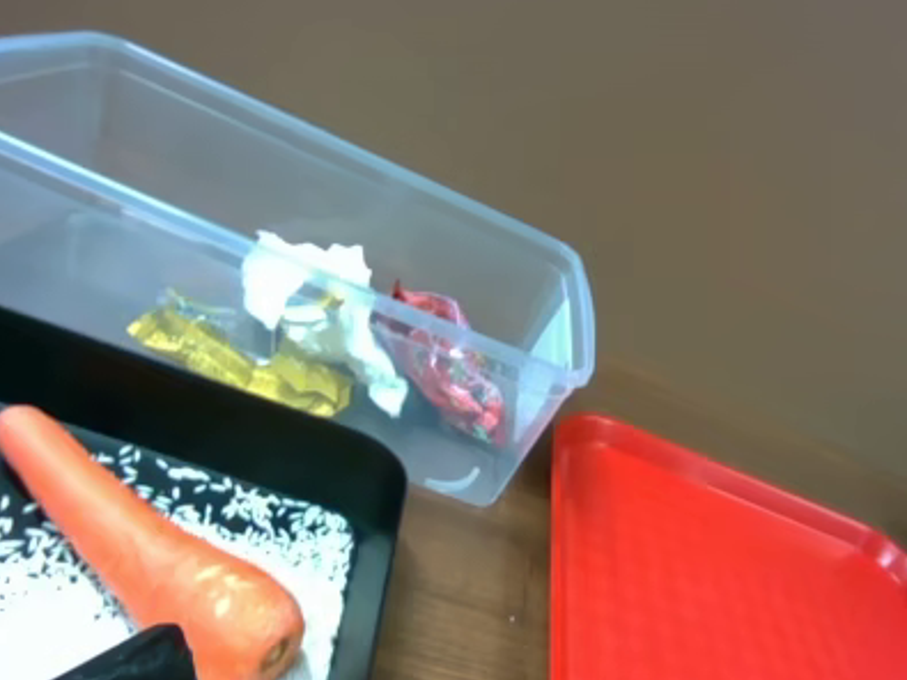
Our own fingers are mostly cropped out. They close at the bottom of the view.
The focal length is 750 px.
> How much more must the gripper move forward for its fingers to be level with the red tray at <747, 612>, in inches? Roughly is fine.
About 10in, forward only.
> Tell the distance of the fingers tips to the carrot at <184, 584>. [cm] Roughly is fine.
It measures 19cm.
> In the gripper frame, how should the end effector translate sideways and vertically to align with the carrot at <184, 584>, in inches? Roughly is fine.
It's 5in left and 3in down.
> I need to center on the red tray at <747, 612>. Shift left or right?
For the red tray at <747, 612>, it's right.
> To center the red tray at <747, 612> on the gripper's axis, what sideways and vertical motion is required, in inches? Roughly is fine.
The gripper should go 4in right and 9in down.
